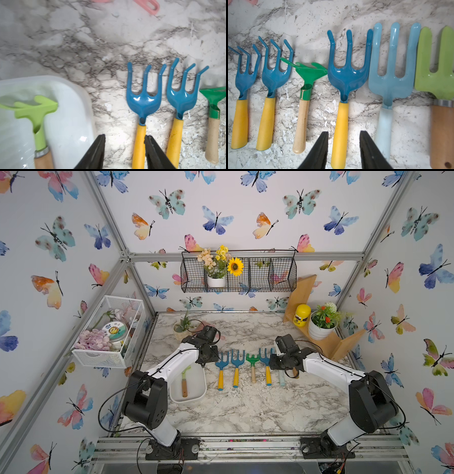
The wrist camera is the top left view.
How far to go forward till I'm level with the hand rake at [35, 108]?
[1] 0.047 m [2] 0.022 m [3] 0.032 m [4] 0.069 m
[4] 0.069 m
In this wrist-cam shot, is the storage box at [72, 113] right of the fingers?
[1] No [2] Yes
[1] No
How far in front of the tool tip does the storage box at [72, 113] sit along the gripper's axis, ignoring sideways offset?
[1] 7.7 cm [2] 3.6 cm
[1] 7.7 cm
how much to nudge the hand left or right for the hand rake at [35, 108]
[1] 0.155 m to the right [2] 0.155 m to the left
[2] 0.155 m to the left
